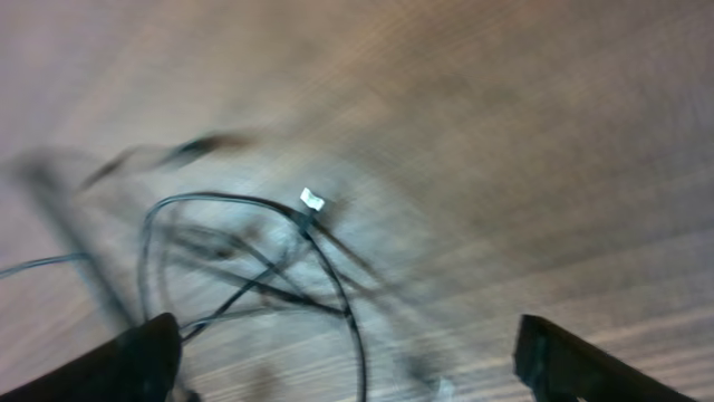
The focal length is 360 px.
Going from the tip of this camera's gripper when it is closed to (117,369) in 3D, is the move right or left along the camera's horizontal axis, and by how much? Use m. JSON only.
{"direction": "left", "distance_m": 0.046}

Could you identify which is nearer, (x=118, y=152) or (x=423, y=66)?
(x=423, y=66)

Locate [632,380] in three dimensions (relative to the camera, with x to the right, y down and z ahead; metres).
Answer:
(0.048, 0.031, 0.062)

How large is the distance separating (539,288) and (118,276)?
0.924 ft

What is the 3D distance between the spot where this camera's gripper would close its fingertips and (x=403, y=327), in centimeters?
8.3

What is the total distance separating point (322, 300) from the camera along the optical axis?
19.0 cm

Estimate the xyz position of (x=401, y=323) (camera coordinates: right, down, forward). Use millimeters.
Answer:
(22, 58, 171)

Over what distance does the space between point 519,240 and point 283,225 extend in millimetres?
117

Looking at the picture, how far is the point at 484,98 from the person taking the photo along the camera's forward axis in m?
0.15

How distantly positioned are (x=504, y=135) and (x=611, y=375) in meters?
0.10

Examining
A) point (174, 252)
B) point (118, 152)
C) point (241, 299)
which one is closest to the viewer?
point (241, 299)

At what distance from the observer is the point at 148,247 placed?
251 millimetres

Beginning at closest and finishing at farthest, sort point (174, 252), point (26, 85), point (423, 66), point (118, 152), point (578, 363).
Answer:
point (578, 363) < point (423, 66) < point (174, 252) < point (118, 152) < point (26, 85)

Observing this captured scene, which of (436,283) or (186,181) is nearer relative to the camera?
(436,283)

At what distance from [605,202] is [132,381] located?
0.15 metres

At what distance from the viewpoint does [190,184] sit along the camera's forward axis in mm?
229

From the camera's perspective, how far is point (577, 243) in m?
0.14

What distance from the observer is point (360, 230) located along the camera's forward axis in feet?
0.58

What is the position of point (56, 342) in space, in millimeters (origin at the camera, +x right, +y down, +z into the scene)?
(-264, 126, 318)

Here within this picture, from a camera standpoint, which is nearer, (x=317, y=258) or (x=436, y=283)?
(x=436, y=283)

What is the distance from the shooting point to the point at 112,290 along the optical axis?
0.28 m

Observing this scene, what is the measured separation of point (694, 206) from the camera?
0.12m

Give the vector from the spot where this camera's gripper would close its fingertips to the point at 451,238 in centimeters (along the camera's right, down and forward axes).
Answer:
(4.3, -1.8, 6.3)

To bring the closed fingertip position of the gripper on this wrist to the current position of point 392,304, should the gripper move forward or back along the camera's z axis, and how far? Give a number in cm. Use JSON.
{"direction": "forward", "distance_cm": 7.8}

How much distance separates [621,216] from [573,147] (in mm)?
30

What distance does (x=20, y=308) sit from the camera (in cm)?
34.5
